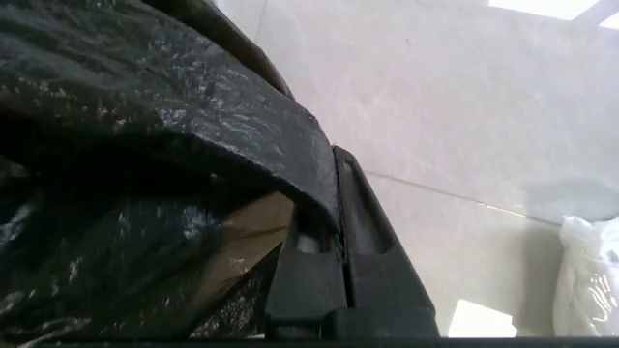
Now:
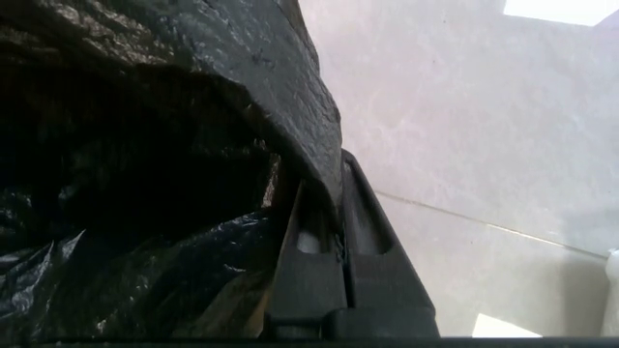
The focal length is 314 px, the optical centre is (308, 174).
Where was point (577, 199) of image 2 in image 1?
[538, 172]
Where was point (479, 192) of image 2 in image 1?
[448, 167]
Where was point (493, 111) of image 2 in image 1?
[463, 89]
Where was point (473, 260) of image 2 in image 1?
[442, 231]
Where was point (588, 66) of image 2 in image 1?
[549, 46]
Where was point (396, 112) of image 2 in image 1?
[370, 90]
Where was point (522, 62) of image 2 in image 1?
[490, 42]
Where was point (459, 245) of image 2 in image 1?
[430, 217]
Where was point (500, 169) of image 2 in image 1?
[468, 144]
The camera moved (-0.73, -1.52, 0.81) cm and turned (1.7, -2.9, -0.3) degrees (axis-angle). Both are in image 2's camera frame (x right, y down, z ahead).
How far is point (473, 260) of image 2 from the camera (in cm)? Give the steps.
Same point in image 1: (442, 231)
Lens distortion: small
Corrected for the turn = (442, 231) rotated by (-1.7, 2.9, 0.3) degrees = (462, 243)
Shift in y = 243 − 260 = -17 px
Pixels from centre = 243 − 174 = 69 px
Depth = (focal length × move down − pixels from centre × move ahead) ÷ shift = (314 × (-1.52) − 69 × 0.81) ÷ (-17) = (-477.28 − 55.89) ÷ (-17) = -533.17 ÷ (-17) = 31.4 cm
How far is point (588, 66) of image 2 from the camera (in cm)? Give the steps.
Same point in image 1: (549, 46)
Lens distortion: small
Corrected for the turn = (549, 46) rotated by (-1.7, 2.9, 0.3) degrees = (573, 53)
Shift in x = 573 − 588 = -15 px
Pixels from centre = 573 − 308 = 265 px
Depth = (focal length × move right − pixels from centre × move ahead) ÷ shift = (314 × (-0.73) − 265 × 0.81) ÷ (-15) = (-229.22 − 214.65) ÷ (-15) = -443.87 ÷ (-15) = 29.6 cm
